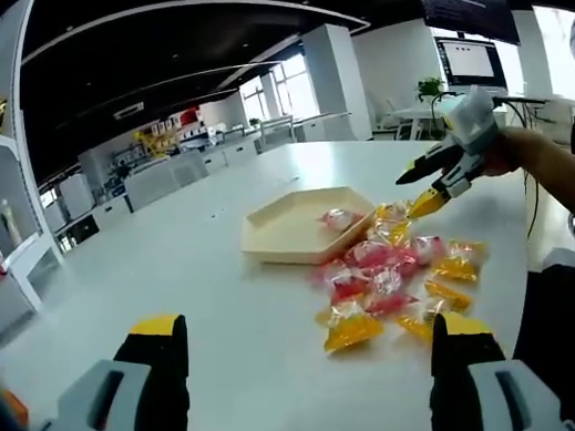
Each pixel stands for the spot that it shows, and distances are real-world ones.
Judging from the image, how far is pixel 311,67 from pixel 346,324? 4.67 m
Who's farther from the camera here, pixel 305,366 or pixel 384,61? Pixel 384,61
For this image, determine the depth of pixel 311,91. 4.24 m
